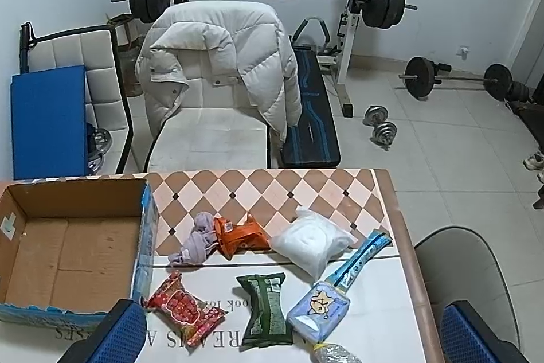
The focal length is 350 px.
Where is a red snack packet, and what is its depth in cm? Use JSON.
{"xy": [184, 308], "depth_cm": 52.3}
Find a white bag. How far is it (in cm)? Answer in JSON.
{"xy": [310, 242], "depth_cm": 60.3}
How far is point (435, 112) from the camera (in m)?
2.198
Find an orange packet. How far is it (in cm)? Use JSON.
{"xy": [242, 236], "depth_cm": 61.0}
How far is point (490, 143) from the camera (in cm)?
207.8
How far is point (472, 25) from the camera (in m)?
2.160
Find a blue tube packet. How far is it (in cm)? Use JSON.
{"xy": [362, 259], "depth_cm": 61.8}
